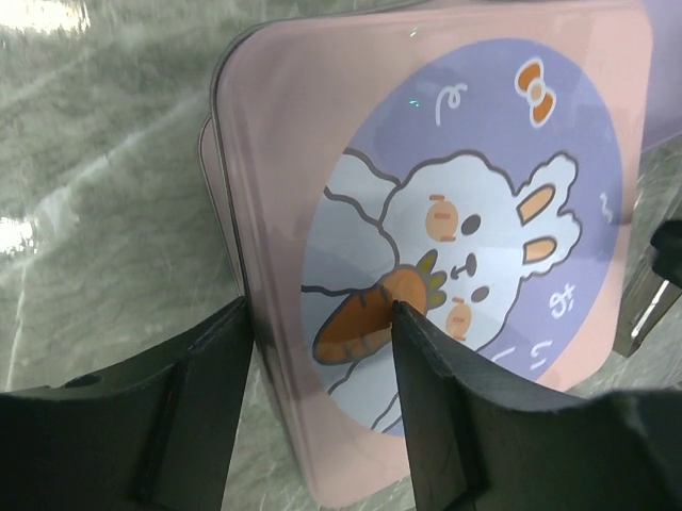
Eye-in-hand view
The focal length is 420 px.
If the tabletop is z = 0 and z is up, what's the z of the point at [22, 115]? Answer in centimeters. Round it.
It's 0 cm up.
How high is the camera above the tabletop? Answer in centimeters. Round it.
It's 17 cm up.
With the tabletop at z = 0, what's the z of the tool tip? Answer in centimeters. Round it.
The drop is 5 cm.
